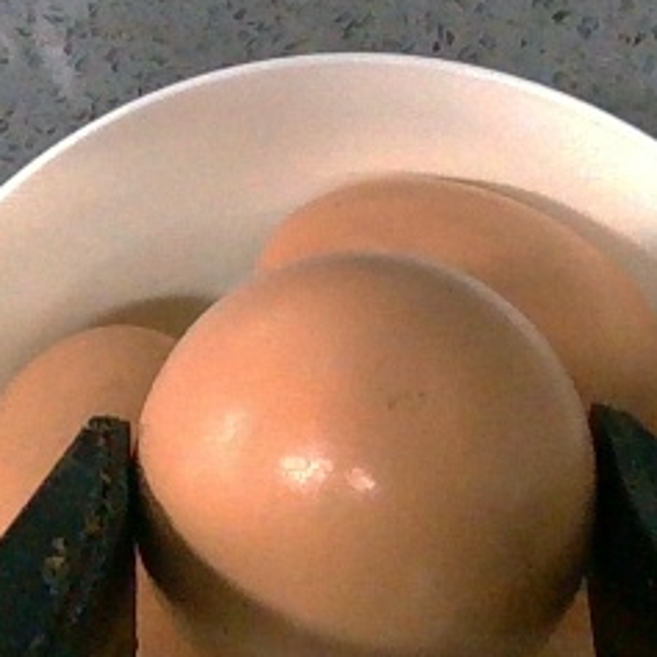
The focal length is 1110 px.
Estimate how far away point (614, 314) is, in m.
0.13
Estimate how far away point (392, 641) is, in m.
0.08
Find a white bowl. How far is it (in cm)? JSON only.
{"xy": [151, 206], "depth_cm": 14.8}
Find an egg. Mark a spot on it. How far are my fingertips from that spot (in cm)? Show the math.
Where the fingertips would meet: at (330, 452), depth ≈ 10.0 cm
Egg: at (367, 442), depth ≈ 8.3 cm
Ahead = object depth − fingertip depth = 8.3 − 10.0 = -1.7 cm
Right of the fingertips ≈ 0.1 cm
Down from the fingertips ≈ -0.5 cm
Total distance = √(ahead² + right² + down²) = √((-1.7)² + 0.1² + (-0.5)²) = 1.8 cm
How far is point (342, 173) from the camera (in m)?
0.15
